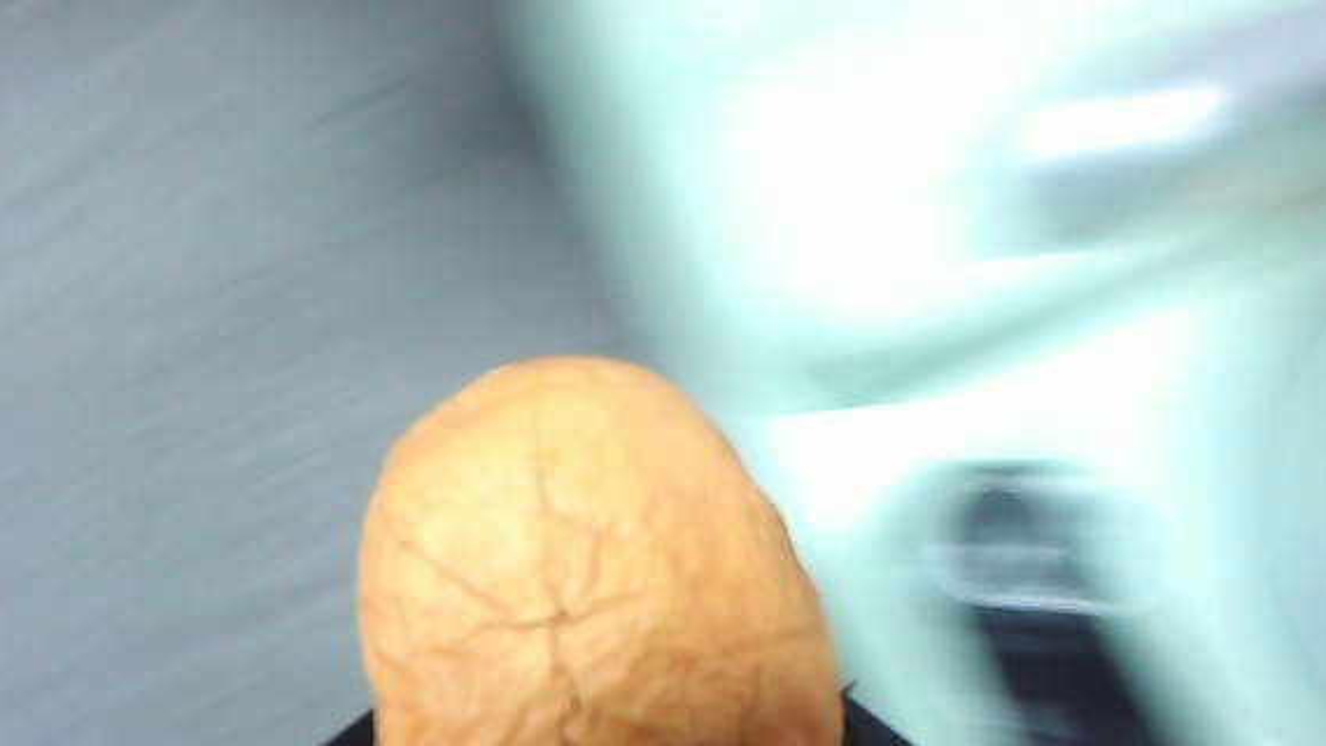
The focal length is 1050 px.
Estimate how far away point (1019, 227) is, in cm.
23.4
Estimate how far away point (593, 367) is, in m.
0.115
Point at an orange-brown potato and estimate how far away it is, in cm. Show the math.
Location: (600, 658)
Edge pixels: (379, 729), (838, 687)
Apparent span = √((838 - 379)² + (729 - 687)²) = 461 px
Actual span ≈ 4.6 cm
Depth = focal length · actual span / apparent span = 1050 · 4.6 / 461 = 10.5 cm
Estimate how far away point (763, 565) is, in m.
0.106
